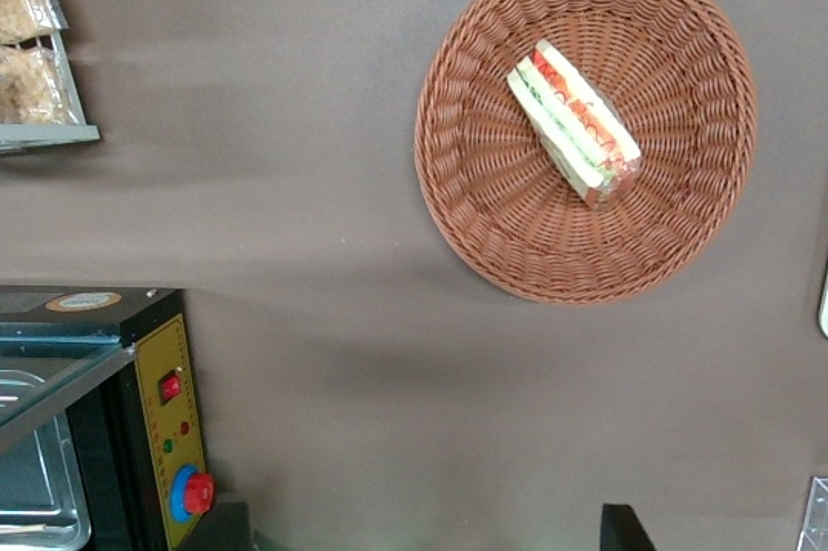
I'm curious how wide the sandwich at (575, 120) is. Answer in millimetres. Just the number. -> 56
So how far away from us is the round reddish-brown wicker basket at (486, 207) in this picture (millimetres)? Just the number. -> 572
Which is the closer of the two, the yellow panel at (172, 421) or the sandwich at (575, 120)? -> sandwich
